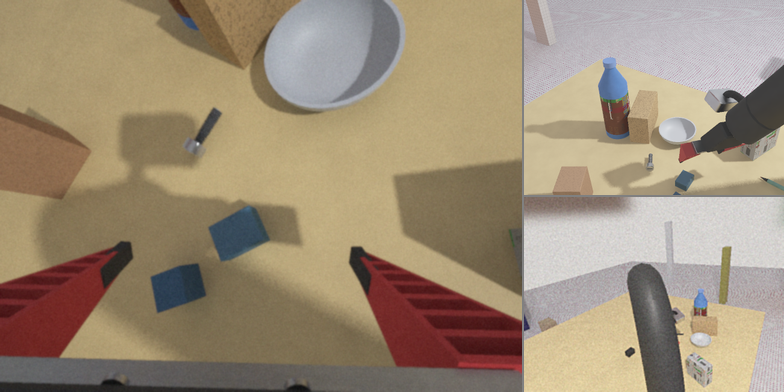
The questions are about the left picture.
Q1. Nearer to camera: the bowl at pixel (333, 52), or the box at pixel (38, 156)?
(A) the bowl (B) the box
A1. (A)

Q2. Estimate the distance between the camera and the bolt at pixel (203, 134).
(A) 43.3 cm (B) 10.4 cm (C) 21.2 cm (D) 88.7 cm
A2. (C)

Q3. How far back from the lens is the block at pixel (177, 287)?
(A) 17.6 cm (B) 12.4 cm
A3. (A)

